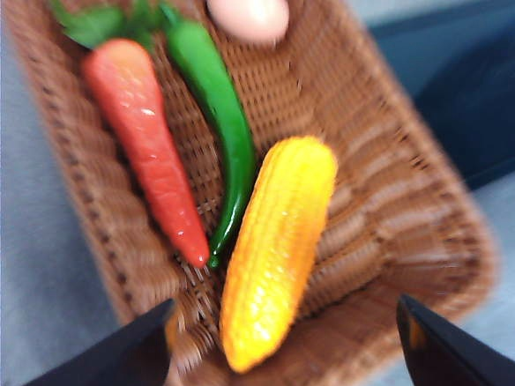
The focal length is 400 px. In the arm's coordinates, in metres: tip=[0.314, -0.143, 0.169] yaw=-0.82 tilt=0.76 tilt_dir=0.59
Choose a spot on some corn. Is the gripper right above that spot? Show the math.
Corn: at (275, 246)
Going straight down, the gripper lands at: (264, 335)
Error right in the image ≈ 0.004 m
Error up in the image ≈ 0.045 m
Image right, in the arm's axes = (cos(yaw), sin(yaw)) = (cos(-0.82), sin(-0.82)) = (0.682, -0.731)
Image up, in the arm's axes = (-sin(yaw), cos(yaw)) = (0.731, 0.682)
Move = error right · image right + error up · image up = 0.004 · (0.682, -0.731) + 0.045 · (0.731, 0.682) = (0.036, 0.028) m
Goal = tip + move = (0.314, -0.143) + (0.036, 0.028) = (0.350, -0.115) m
Length of the move = √(0.036² + 0.028²) = 0.046 m
Lined up (within 0.02 m)? 0.046 ≥ 0.02, so no
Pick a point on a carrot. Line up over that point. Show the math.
Carrot: at (145, 151)
Going straight down, the gripper lands at: (264, 335)
Error right in the image ≈ -0.071 m
Error up in the image ≈ 0.102 m
Image right, in the arm's axes = (cos(yaw), sin(yaw)) = (cos(-0.82), sin(-0.82)) = (0.682, -0.731)
Image up, in the arm's axes = (-sin(yaw), cos(yaw)) = (0.731, 0.682)
Move = error right · image right + error up · image up = -0.071 · (0.682, -0.731) + 0.102 · (0.731, 0.682) = (0.026, 0.121) m
Goal = tip + move = (0.314, -0.143) + (0.026, 0.121) = (0.340, -0.022) m
Length of the move = √(0.026² + 0.121²) = 0.124 m
Lined up to begin with (within 0.02 m)? 0.124 ≥ 0.02, so no
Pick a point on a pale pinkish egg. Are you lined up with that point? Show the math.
Pale pinkish egg: at (249, 17)
Going straight down, the gripper lands at: (264, 335)
Error right in the image ≈ -0.016 m
Error up in the image ≈ 0.215 m
Image right, in the arm's axes = (cos(yaw), sin(yaw)) = (cos(-0.82), sin(-0.82)) = (0.682, -0.731)
Image up, in the arm's axes = (-sin(yaw), cos(yaw)) = (0.731, 0.682)
Move = error right · image right + error up · image up = -0.016 · (0.682, -0.731) + 0.215 · (0.731, 0.682) = (0.146, 0.158) m
Goal = tip + move = (0.314, -0.143) + (0.146, 0.158) = (0.460, 0.015) m
Length of the move = √(0.146² + 0.158²) = 0.215 m
Lined up (within 0.02 m)? 0.215 ≥ 0.02, so no
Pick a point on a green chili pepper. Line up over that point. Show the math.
Green chili pepper: at (216, 115)
Going straight down, the gripper lands at: (264, 335)
Error right in the image ≈ -0.033 m
Error up in the image ≈ 0.133 m
Image right, in the arm's axes = (cos(yaw), sin(yaw)) = (cos(-0.82), sin(-0.82)) = (0.682, -0.731)
Image up, in the arm's axes = (-sin(yaw), cos(yaw)) = (0.731, 0.682)
Move = error right · image right + error up · image up = -0.033 · (0.682, -0.731) + 0.133 · (0.731, 0.682) = (0.075, 0.115) m
Goal = tip + move = (0.314, -0.143) + (0.075, 0.115) = (0.389, -0.028) m
Length of the move = √(0.075² + 0.115²) = 0.137 m
Lined up to begin with (within 0.02 m)? 0.137 ≥ 0.02, so no
